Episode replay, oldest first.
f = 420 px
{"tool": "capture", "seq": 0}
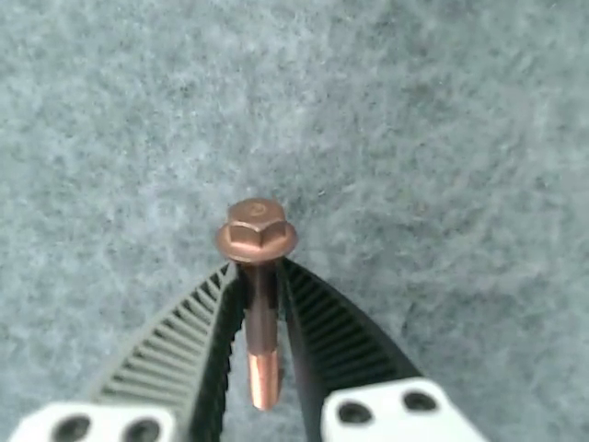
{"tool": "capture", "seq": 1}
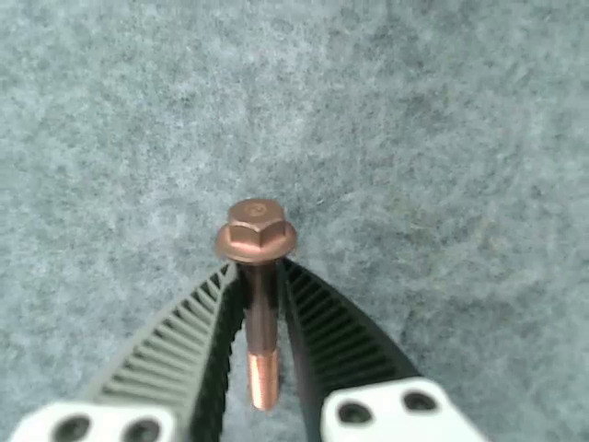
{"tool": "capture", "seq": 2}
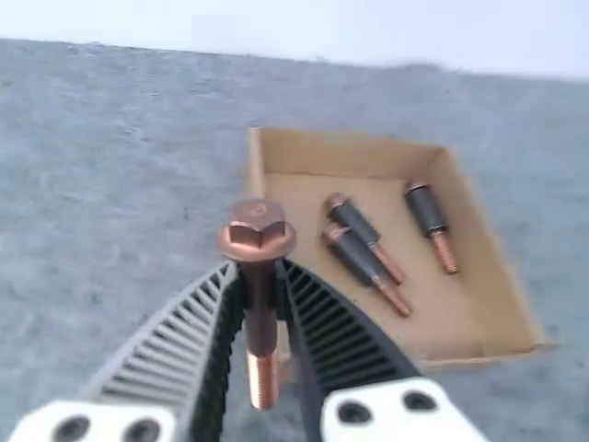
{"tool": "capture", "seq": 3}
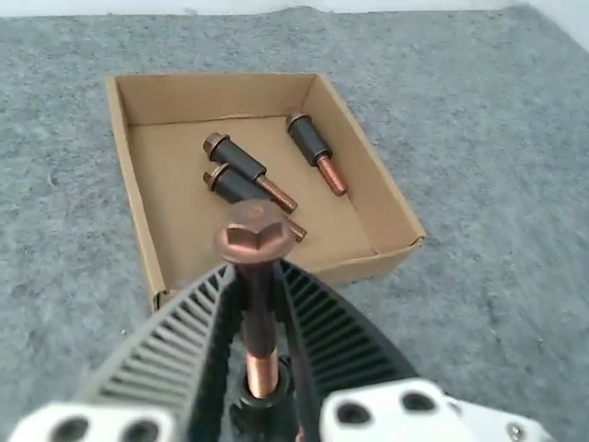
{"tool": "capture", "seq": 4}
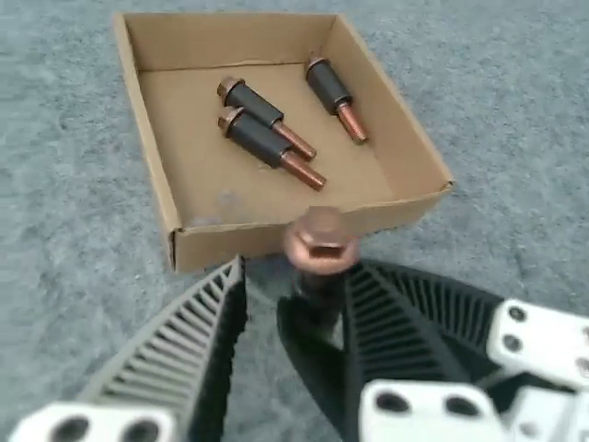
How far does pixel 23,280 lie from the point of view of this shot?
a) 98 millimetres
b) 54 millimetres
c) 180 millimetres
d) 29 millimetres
c) 180 millimetres
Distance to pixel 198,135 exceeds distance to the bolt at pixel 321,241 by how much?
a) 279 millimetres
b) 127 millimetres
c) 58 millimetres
b) 127 millimetres
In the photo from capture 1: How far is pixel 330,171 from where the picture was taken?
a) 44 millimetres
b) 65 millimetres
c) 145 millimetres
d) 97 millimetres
c) 145 millimetres
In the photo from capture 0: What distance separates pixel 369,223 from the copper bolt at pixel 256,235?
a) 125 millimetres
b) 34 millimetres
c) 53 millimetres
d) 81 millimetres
c) 53 millimetres
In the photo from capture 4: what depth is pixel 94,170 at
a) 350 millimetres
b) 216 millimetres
b) 216 millimetres
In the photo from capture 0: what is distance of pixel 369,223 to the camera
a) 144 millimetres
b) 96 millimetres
a) 144 millimetres
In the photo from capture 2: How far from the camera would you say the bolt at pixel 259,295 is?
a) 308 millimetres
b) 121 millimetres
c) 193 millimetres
b) 121 millimetres
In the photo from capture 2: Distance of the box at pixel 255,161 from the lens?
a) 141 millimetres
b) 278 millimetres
b) 278 millimetres
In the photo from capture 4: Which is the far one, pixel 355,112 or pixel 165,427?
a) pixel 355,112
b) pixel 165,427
a) pixel 355,112
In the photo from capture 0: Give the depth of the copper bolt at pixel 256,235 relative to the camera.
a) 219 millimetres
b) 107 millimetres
b) 107 millimetres
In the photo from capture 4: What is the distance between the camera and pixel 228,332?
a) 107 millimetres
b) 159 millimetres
a) 107 millimetres
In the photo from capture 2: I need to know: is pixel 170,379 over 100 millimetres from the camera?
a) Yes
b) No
b) No
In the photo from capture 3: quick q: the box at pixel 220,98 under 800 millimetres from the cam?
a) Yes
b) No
a) Yes
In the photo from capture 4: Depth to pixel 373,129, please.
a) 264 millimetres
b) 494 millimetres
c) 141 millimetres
a) 264 millimetres
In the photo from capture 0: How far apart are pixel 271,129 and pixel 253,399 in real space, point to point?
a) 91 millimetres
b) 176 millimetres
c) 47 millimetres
a) 91 millimetres
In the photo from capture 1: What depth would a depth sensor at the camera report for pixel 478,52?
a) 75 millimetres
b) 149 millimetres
b) 149 millimetres
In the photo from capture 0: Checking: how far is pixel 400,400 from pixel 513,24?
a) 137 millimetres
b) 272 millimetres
a) 137 millimetres
